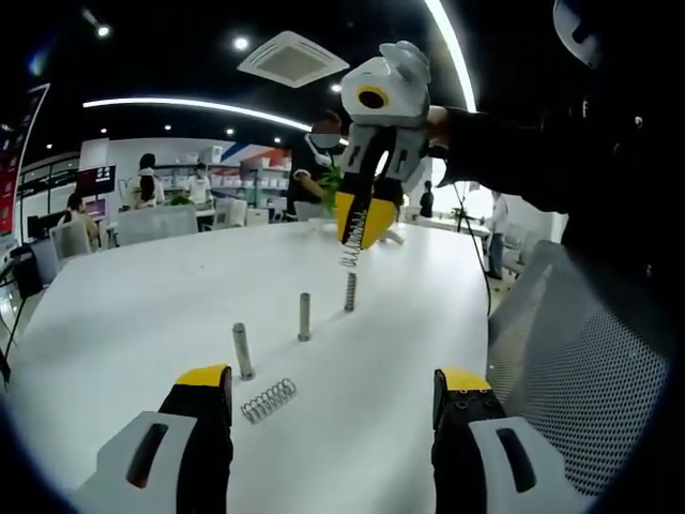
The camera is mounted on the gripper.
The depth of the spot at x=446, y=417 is 6.5 cm.
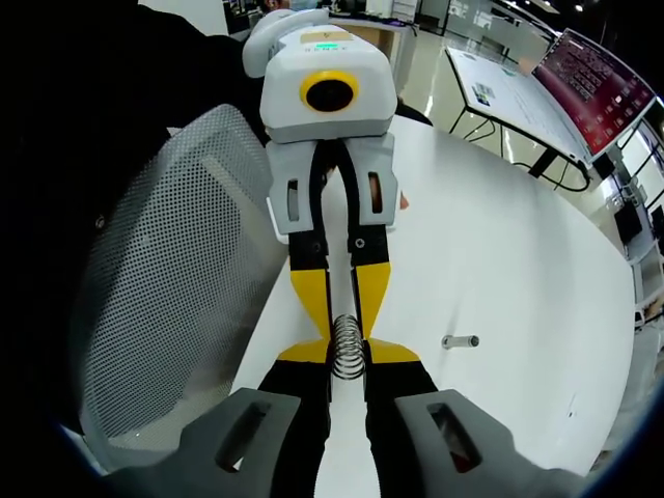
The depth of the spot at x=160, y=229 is 13.9 cm.
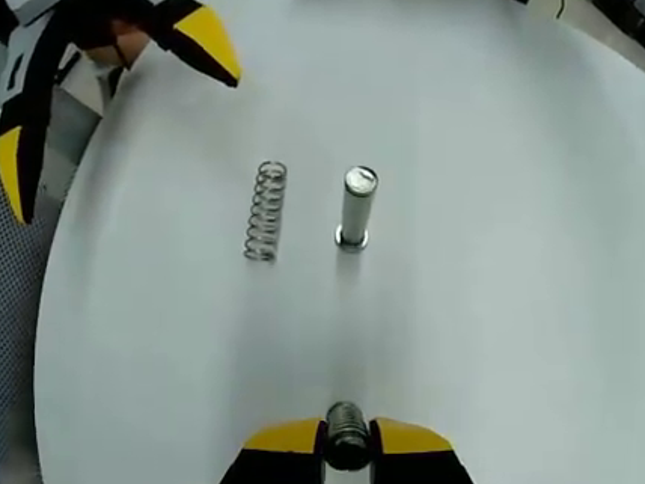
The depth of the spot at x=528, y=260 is 15.7 cm.
